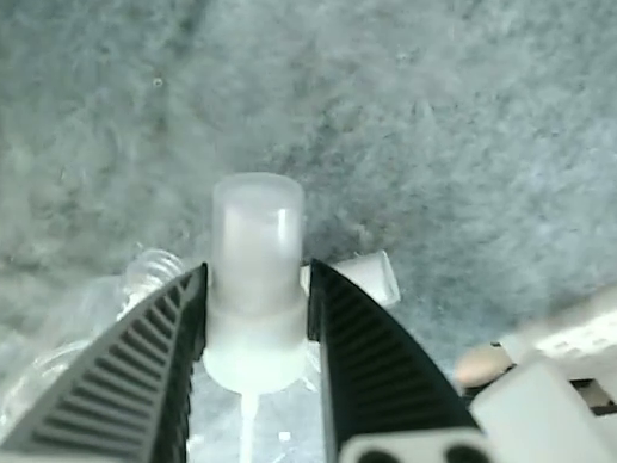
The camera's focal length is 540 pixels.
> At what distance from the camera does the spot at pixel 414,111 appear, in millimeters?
Approximately 165 millimeters.
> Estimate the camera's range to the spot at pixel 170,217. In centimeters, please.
The camera is 16.9 centimeters from the spot at pixel 170,217.
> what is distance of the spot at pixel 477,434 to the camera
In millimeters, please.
Depth: 82 millimeters.
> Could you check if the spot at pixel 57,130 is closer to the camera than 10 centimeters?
No.
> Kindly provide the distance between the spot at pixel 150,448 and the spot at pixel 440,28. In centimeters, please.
Close to 12.9 centimeters.
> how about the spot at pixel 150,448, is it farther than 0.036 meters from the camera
Yes.
